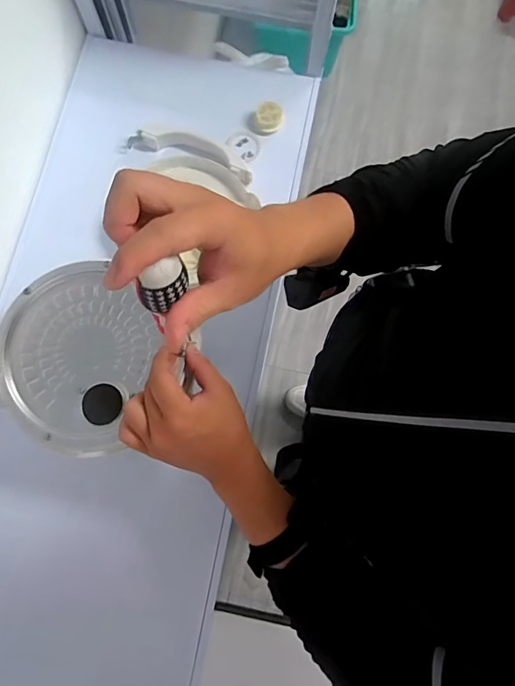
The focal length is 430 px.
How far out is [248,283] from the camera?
0.966ft

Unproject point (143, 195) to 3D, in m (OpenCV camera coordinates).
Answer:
(-0.067, -0.086, 0.251)

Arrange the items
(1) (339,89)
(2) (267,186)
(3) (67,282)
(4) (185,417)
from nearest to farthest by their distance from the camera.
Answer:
(4) (185,417) < (3) (67,282) < (2) (267,186) < (1) (339,89)

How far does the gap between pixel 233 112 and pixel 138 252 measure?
25.62 inches

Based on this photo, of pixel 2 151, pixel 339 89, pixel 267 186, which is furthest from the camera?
pixel 339 89

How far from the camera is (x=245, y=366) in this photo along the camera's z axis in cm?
161.6

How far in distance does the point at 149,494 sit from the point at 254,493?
13.18 inches

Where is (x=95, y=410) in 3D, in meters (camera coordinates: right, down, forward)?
(-0.161, 0.067, 0.429)

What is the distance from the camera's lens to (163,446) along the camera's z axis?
0.385 meters

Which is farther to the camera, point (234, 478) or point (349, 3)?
point (349, 3)

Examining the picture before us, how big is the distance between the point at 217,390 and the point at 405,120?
194.9 cm

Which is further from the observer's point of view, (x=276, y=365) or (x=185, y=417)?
(x=276, y=365)

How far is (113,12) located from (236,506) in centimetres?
82.4

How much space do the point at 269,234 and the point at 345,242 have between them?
0.334 feet

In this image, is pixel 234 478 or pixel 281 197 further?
pixel 281 197

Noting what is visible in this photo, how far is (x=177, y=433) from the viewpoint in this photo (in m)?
0.372

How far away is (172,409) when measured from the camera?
0.369 m

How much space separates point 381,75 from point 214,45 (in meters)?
0.777

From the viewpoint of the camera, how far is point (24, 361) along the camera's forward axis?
0.433 m

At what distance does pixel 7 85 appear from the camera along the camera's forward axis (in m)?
0.635

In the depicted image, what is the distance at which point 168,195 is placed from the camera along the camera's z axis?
258 mm

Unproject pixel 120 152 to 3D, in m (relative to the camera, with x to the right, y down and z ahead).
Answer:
(-0.219, -0.304, 0.687)

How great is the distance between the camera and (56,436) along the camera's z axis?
0.418 metres
